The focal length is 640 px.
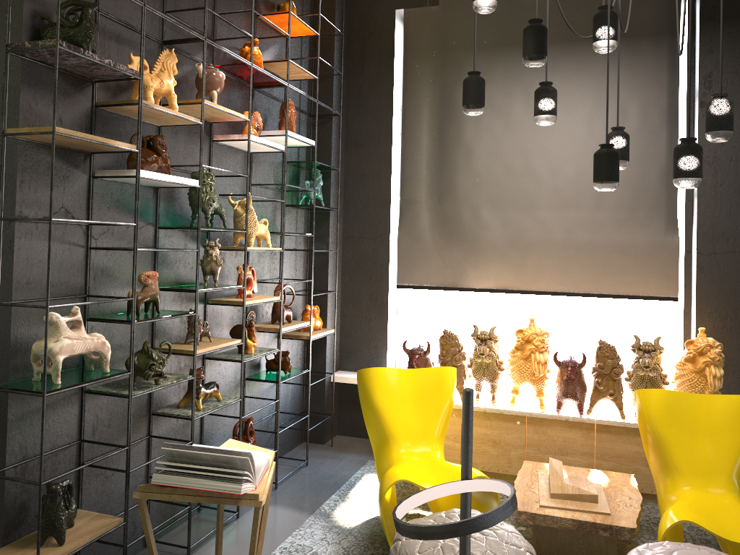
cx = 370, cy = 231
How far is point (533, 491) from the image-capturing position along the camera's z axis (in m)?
3.57

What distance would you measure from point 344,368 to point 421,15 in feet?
10.2

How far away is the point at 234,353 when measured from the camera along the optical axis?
4.11 metres

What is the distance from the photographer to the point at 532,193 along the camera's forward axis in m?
5.11

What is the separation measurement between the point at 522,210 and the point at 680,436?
2.12 meters

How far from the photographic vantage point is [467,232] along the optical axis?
17.1 feet

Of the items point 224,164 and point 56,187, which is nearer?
point 56,187

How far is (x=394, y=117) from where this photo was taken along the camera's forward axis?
555 centimetres

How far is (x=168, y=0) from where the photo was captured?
3.55 meters

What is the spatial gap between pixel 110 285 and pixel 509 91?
3451 mm

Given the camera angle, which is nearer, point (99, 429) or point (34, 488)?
point (34, 488)

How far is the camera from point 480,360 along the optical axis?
14.9 ft

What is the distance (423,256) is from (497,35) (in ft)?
6.28

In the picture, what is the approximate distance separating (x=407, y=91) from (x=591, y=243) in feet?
6.46

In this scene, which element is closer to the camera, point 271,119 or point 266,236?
point 266,236

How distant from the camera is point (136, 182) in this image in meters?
2.92

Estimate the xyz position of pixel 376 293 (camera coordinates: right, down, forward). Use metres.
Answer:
(0.05, 0.54, 5.50)

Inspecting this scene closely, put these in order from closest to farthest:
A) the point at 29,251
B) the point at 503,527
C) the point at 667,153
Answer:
1. the point at 29,251
2. the point at 503,527
3. the point at 667,153

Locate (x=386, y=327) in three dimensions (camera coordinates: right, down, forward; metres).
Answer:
(0.14, 0.82, 5.46)

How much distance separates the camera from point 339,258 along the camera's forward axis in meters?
5.55

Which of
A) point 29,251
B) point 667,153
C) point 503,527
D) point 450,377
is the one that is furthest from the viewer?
point 667,153

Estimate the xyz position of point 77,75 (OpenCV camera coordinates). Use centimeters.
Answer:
(-133, -71, 291)

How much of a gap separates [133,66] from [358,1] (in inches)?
119
